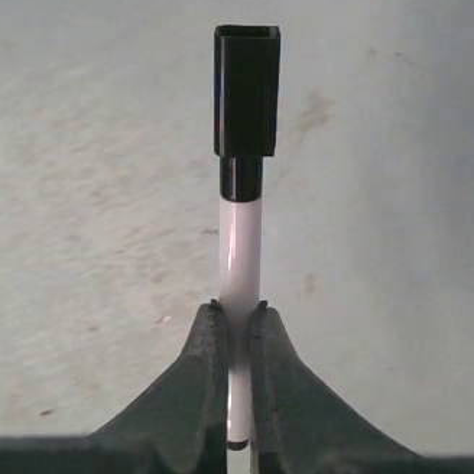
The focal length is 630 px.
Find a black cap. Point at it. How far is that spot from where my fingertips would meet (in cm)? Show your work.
Where the fingertips would meet: at (241, 318), depth ~ 14.9 cm
Black cap: at (244, 44), depth ~ 11.1 cm
Forward = object depth - fingertip depth = 11.1 - 14.9 = -3.8 cm
Right of the fingertips ~ 0.1 cm
Down from the fingertips ~ -5.3 cm
Total distance = sqrt(forward**2 + right**2 + down**2) = sqrt((-3.8)**2 + 0.1**2 + (-5.3)**2) = 6.5 cm
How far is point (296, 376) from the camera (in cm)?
9.9
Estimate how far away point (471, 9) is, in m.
0.169
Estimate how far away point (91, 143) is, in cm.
20.9
